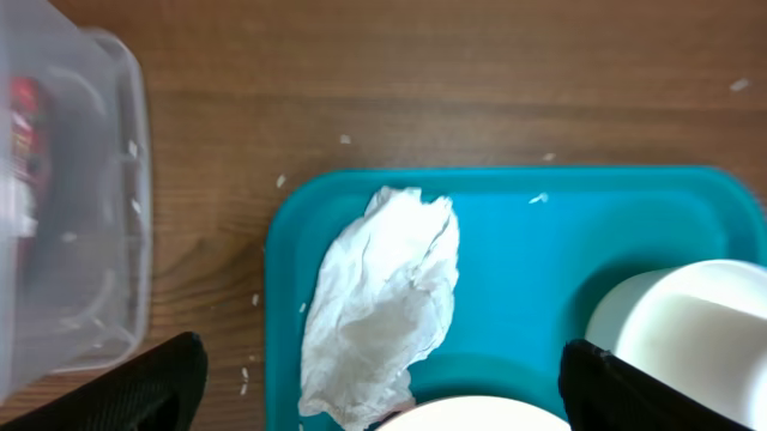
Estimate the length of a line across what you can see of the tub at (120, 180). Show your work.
Real size ≈ 19.8 cm
Opposite edges: (76, 26), (76, 370)
Apparent size = 370 − 26 = 344 px
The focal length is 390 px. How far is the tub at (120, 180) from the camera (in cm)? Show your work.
Depth = focal length × real size / apparent size = 390 × 19.8 / 344 = 22.4 cm
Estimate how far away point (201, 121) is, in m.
0.234
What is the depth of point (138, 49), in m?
0.234
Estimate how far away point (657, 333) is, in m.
0.188
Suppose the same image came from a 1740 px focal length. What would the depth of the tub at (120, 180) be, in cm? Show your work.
Depth = focal length × real size / apparent size = 1740 × 19.8 / 344 = 100.2 cm
